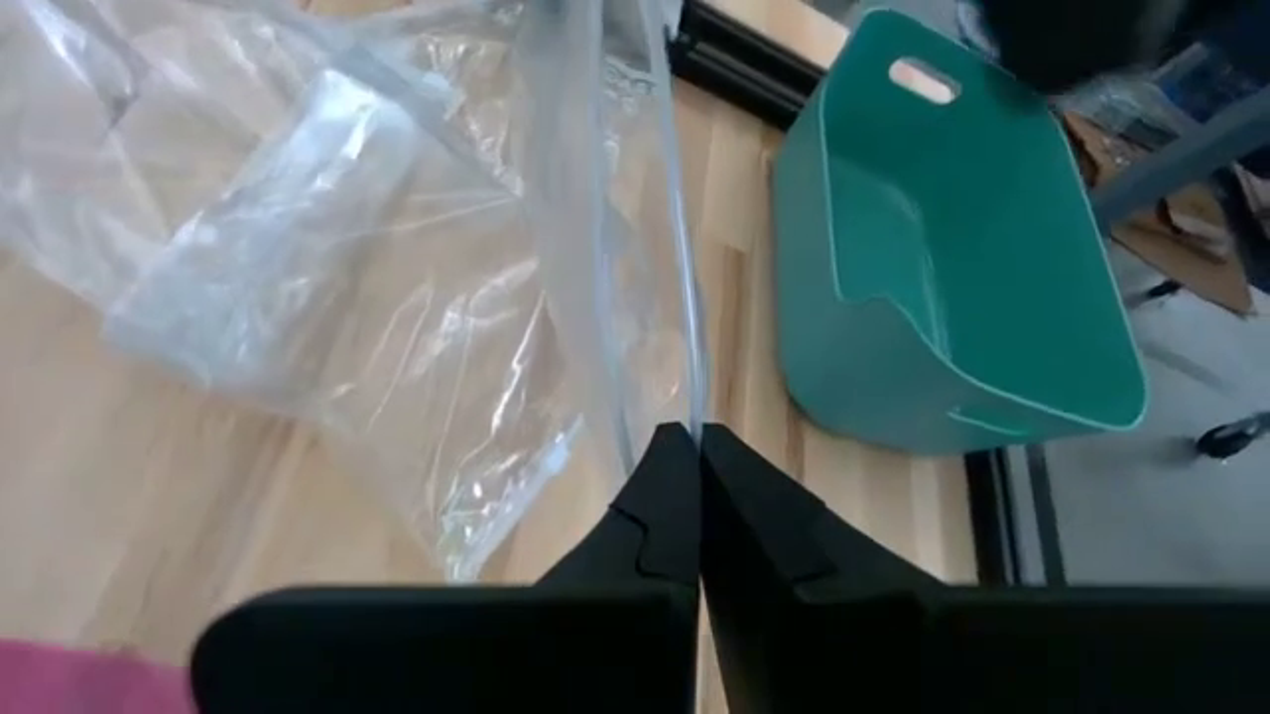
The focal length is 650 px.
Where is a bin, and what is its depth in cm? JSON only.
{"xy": [995, 298], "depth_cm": 46.8}
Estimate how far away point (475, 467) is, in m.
0.272
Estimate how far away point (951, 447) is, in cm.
39.6
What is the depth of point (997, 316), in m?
0.461
